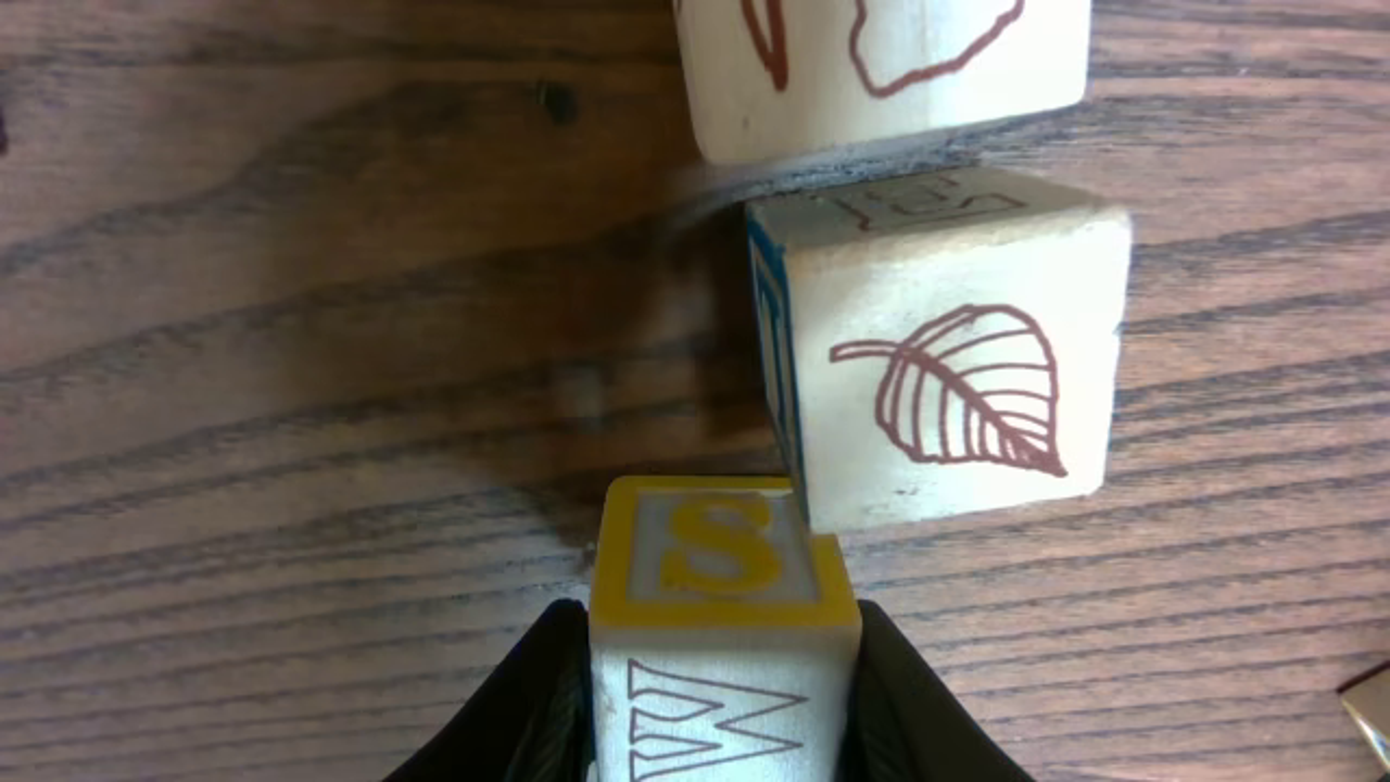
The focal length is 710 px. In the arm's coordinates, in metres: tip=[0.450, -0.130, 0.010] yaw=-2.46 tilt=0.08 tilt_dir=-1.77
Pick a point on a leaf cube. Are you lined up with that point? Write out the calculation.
Leaf cube: at (954, 372)
Going straight down, the gripper lands at: (690, 641)
Error right in the picture ~ 0.022 m
Error up in the picture ~ 0.045 m
Picture right, in the arm's axes = (cos(yaw), sin(yaw)) = (cos(-2.46), sin(-2.46)) = (-0.777, -0.630)
Picture up, in the arm's axes = (-sin(yaw), cos(yaw)) = (0.630, -0.777)
Move = error right * picture right + error up * picture up = 0.022 * (-0.777, -0.630) + 0.045 * (0.630, -0.777) = (0.011, -0.049) m
Goal = tip + move = (0.450, -0.130) + (0.011, -0.049) = (0.461, -0.179) m
Distance to move = sqrt(0.011**2 + (-0.049)**2) = 0.050 m
Lined up (within 0.02 m)? 0.050 >= 0.02, so no
